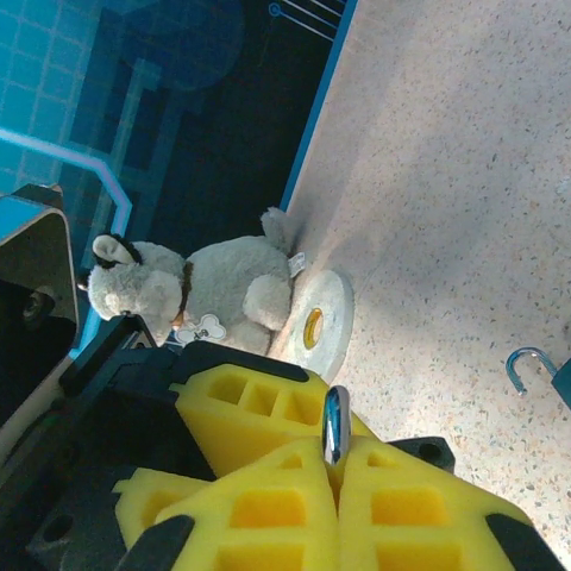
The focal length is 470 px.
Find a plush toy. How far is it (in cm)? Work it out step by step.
Pixel: (200, 292)
Edge pixels: (94, 308), (292, 277)
Apparent span = sqrt((292 - 94)^2 + (308 - 277)^2) = 200 px
Real span ≈ 21.9 cm
Distance from the camera = focal length * real span / apparent span = 470 * 21.9 / 200 = 51.5 cm
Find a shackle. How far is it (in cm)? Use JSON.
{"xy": [532, 351], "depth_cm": 23.2}
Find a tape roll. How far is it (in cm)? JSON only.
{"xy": [320, 322], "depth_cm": 47.2}
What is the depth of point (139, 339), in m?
0.164
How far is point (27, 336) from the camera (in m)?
0.107
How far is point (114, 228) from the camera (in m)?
0.661
